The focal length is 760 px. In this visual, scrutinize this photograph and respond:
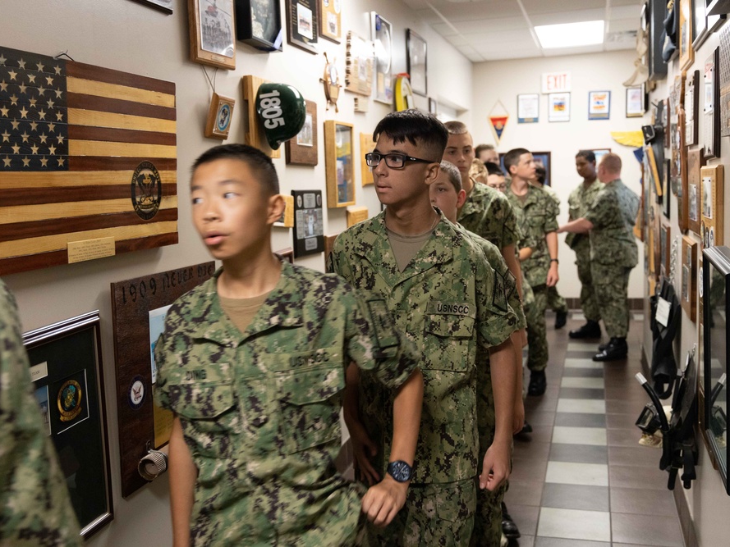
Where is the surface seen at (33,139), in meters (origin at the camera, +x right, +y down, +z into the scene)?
(-0.73, -0.30, 1.67)

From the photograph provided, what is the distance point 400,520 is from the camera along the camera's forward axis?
6.86ft

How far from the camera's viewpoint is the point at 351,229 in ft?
7.21

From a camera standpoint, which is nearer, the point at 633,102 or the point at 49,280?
the point at 49,280

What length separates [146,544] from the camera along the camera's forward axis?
7.37 feet

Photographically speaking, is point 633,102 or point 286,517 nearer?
point 286,517

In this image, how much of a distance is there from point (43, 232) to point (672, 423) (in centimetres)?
219

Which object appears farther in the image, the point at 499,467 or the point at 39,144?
the point at 499,467

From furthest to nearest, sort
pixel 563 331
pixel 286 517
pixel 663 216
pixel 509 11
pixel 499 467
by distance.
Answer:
pixel 563 331
pixel 509 11
pixel 663 216
pixel 499 467
pixel 286 517

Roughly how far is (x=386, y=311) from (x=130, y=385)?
37.0 inches

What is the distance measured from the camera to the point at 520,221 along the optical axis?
544 centimetres

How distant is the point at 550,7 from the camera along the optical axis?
20.0 ft

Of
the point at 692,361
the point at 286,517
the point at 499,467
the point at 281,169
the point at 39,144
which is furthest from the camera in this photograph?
the point at 281,169

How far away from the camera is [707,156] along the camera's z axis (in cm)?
229

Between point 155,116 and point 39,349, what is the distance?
0.77 meters

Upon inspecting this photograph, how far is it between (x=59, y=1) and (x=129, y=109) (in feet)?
1.06

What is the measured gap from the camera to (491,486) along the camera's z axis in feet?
6.82

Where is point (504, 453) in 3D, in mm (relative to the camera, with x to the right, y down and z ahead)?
(378, 487, 2067)

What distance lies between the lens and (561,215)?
8.90 meters

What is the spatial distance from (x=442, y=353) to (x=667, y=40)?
2609mm

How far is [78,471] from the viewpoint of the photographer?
1876 mm

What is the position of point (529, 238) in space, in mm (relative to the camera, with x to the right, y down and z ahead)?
(1187, -255, 5523)

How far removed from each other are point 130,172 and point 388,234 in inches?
28.5
